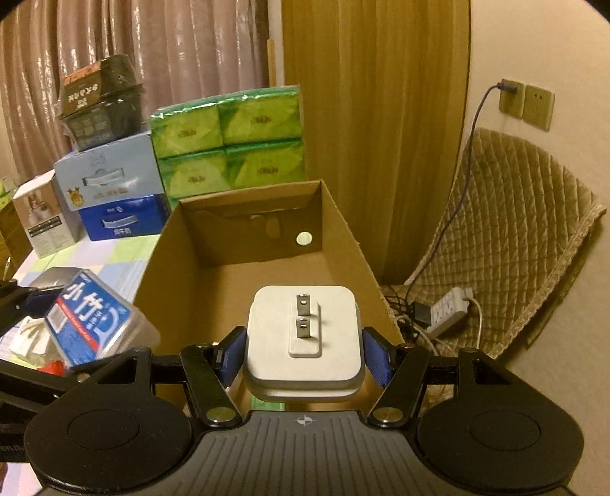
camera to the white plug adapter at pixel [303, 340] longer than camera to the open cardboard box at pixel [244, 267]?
no
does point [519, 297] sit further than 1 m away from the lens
no
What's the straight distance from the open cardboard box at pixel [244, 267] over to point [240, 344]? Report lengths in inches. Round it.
14 in
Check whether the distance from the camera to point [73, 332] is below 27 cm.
yes
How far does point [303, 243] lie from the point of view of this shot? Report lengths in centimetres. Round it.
46 cm
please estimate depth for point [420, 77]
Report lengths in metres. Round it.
0.57 m
